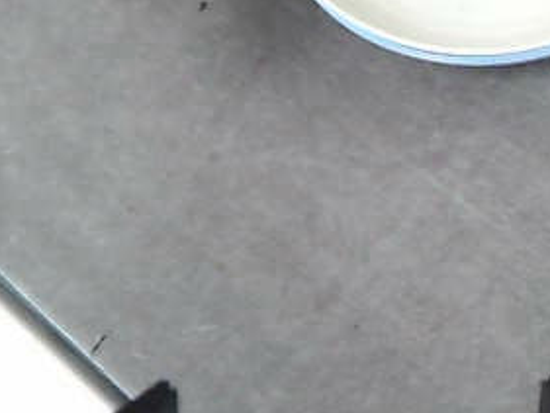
Tell me how far into the scene the desk located at (6,24) sits, measured from the camera.
a. 0.688 meters
b. 0.450 meters
b
So how far away from us is the spot at pixel (10,190) in this picture?
a. 1.290 meters
b. 0.739 meters
c. 0.423 meters
d. 2.252 meters
c
distance camera the spot at pixel (57,396)
a. 0.382 meters
b. 1.307 meters
c. 0.707 meters
d. 0.207 meters
a
